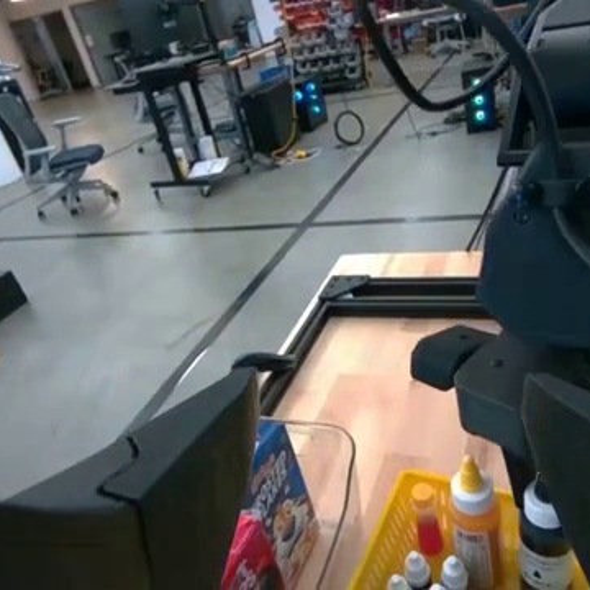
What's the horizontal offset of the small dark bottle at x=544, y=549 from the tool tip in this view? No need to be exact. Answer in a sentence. Taken left-right from the claw, the small dark bottle at x=544, y=549 is located 11 cm to the right.
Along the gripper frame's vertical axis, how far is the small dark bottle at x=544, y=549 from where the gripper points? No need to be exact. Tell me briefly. The gripper should go 20 cm down.
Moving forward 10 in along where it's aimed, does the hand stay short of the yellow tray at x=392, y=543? nope
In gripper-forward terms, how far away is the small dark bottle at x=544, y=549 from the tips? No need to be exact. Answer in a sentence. The fingertips would draw even with the small dark bottle at x=544, y=549 after a forward move of 16 cm.
